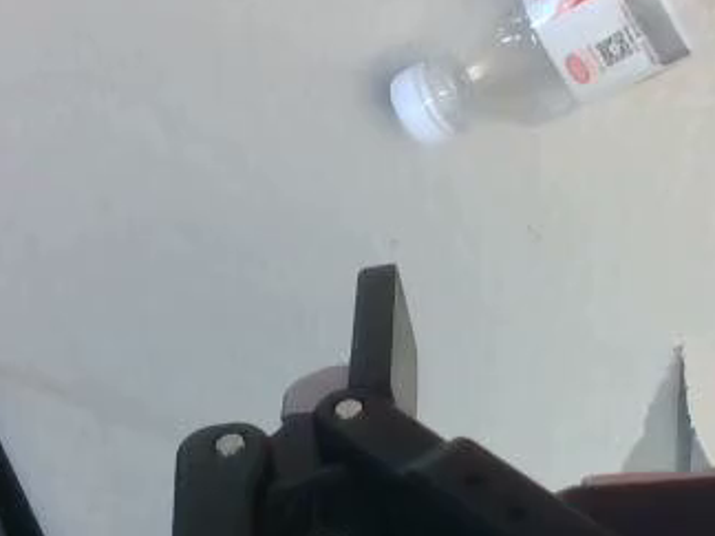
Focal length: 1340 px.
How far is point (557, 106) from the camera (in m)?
0.60
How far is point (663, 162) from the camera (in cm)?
61.8
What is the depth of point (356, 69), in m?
0.59
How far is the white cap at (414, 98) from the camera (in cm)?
54.6
